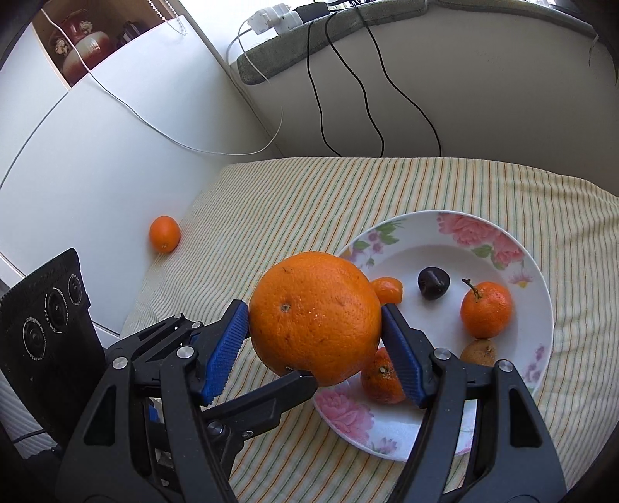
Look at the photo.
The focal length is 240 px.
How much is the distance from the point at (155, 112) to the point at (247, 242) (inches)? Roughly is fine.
14 inches

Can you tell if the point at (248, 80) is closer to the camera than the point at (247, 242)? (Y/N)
N

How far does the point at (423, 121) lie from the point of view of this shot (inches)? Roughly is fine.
14 inches

